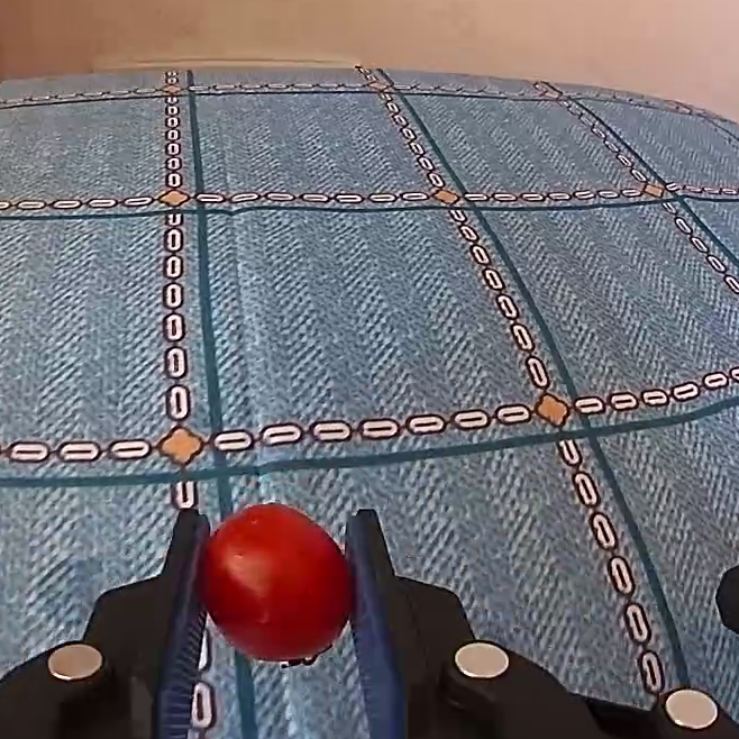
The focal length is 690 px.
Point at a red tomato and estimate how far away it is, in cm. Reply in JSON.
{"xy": [276, 578], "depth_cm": 10.6}
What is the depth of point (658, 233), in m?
0.297
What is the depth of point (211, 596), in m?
0.109
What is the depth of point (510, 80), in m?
0.426
